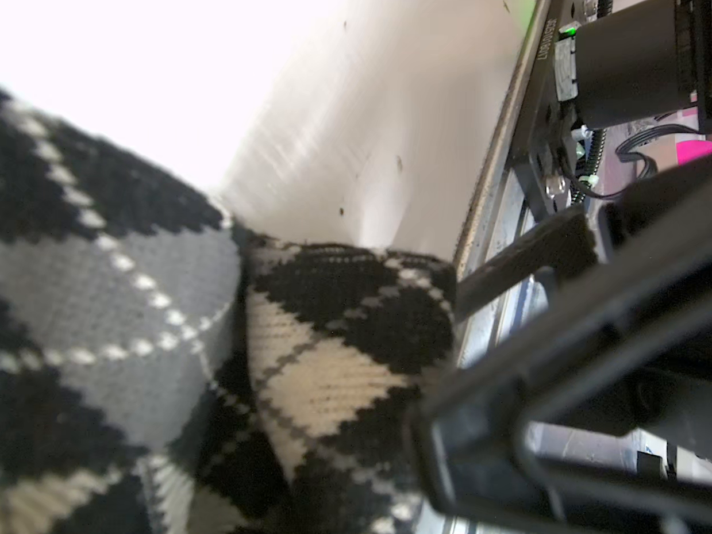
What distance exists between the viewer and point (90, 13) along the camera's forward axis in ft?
0.22

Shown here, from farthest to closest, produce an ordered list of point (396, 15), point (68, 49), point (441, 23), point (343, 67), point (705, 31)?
point (705, 31) → point (441, 23) → point (396, 15) → point (343, 67) → point (68, 49)

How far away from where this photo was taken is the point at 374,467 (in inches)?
2.41

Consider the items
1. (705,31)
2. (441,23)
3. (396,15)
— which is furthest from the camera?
(705,31)

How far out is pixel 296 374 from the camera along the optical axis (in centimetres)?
6.9

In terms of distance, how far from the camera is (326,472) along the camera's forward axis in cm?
6.1

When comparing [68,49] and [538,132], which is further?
[538,132]

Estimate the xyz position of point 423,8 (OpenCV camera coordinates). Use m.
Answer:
(0.026, -0.093, 0.150)

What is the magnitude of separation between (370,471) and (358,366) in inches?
0.61

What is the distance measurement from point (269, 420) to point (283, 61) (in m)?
0.08

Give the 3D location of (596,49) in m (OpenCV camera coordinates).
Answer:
(0.140, -0.119, 0.230)

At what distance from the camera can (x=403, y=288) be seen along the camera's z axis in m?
0.07

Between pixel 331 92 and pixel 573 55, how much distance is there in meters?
0.20

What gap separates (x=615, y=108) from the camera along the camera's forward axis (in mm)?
237

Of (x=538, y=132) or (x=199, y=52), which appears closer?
(x=199, y=52)

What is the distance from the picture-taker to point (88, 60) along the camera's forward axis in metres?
0.07

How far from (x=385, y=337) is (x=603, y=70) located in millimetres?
243

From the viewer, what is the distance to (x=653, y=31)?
0.21 metres

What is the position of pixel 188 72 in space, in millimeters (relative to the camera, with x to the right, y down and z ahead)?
(-34, -37, 78)

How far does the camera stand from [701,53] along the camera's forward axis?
7.90 inches

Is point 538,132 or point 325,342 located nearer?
point 325,342

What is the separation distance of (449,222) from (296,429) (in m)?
0.12
